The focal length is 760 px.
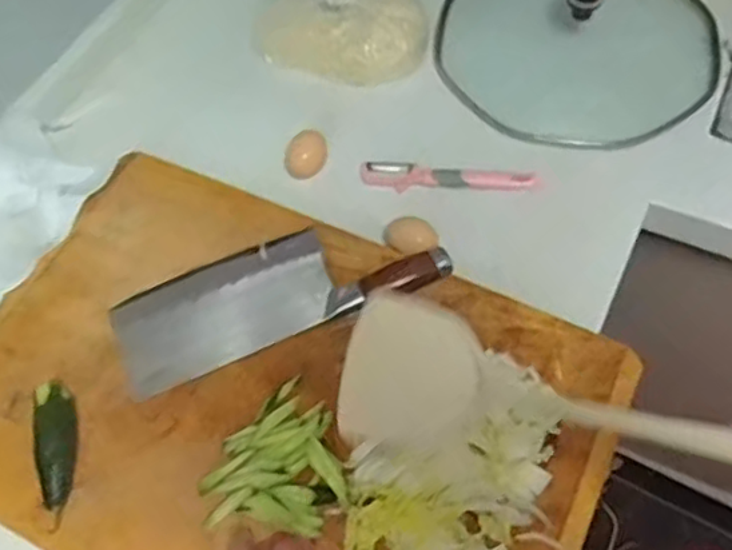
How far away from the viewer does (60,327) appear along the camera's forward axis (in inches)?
27.28

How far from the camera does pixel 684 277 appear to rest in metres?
0.808

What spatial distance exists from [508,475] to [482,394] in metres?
0.139

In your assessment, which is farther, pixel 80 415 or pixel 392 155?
pixel 392 155

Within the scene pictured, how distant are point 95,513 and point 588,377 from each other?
0.425m

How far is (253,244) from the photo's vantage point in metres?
0.726

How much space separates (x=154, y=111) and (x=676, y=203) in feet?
1.864

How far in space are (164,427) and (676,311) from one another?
0.552 metres

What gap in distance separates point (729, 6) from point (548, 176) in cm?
34.0

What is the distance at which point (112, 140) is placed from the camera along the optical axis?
0.828 m

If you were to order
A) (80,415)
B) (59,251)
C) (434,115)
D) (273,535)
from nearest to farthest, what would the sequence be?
(273,535), (80,415), (59,251), (434,115)

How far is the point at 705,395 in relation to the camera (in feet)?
2.789

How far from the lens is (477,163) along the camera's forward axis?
2.682ft

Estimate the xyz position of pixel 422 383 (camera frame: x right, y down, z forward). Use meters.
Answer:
(0.037, 0.071, 0.495)

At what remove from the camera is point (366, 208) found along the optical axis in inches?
32.52

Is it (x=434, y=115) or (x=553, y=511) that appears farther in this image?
(x=434, y=115)

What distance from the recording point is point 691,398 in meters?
0.857

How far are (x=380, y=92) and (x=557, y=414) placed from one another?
0.407m

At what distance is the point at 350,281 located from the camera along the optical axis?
70.0 centimetres

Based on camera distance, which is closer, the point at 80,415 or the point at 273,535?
the point at 273,535

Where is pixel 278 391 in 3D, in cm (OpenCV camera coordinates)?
(-7.5, 10.0, 64.7)

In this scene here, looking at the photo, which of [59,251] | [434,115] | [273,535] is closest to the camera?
[273,535]

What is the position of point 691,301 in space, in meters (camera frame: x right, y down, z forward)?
(0.351, 0.028, 0.816)
